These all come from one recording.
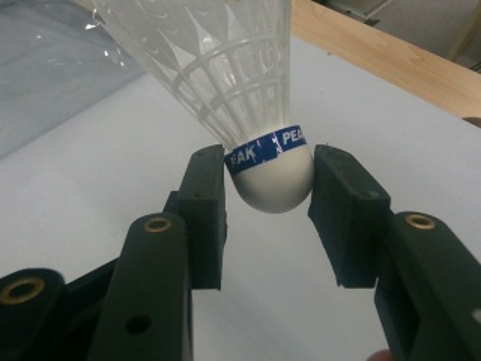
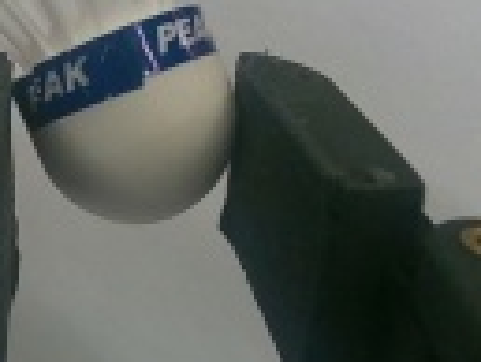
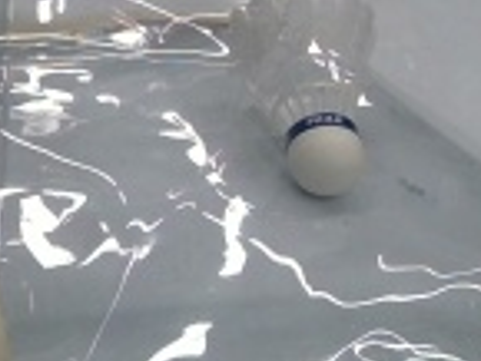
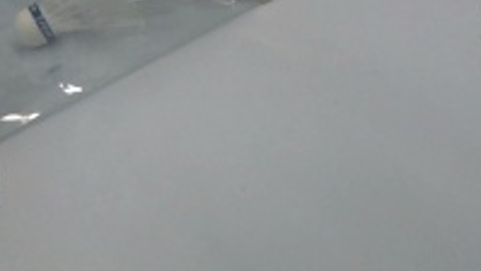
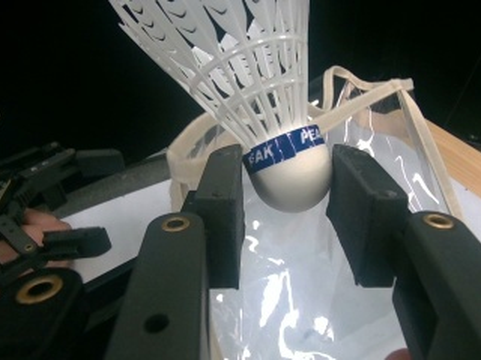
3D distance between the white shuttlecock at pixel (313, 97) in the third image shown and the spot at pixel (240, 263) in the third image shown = 9.5cm.
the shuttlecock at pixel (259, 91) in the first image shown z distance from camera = 10.1cm.
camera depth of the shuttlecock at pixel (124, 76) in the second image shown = 9.6cm.
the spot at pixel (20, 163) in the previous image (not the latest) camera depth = 27.0cm.
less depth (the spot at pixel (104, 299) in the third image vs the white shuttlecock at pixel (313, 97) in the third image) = The spot at pixel (104, 299) in the third image.
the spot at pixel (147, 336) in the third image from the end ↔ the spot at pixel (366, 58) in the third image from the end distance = 19.9cm.
